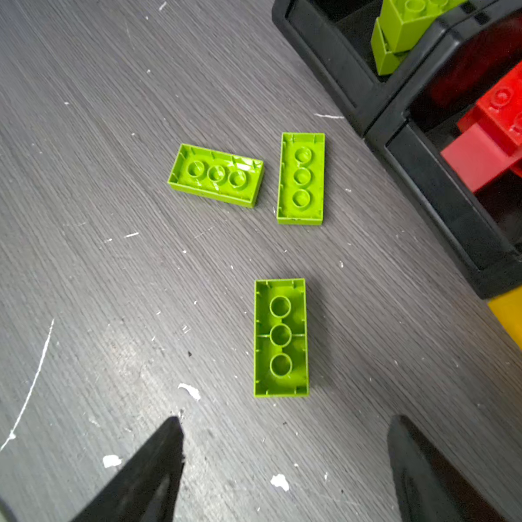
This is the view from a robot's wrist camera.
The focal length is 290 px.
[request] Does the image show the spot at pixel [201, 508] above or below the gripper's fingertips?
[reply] below
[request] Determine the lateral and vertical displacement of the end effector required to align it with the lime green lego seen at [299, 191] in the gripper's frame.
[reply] 0.4 inches to the right and 1.5 inches up
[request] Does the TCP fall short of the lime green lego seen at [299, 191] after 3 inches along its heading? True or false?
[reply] true
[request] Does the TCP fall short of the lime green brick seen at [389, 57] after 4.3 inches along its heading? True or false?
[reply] true
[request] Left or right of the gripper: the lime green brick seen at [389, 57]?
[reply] right
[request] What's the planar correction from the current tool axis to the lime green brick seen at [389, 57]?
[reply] 3.0 inches to the right and 4.7 inches up
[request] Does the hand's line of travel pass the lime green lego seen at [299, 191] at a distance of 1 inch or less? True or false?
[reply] false
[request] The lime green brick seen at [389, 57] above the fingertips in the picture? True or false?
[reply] true
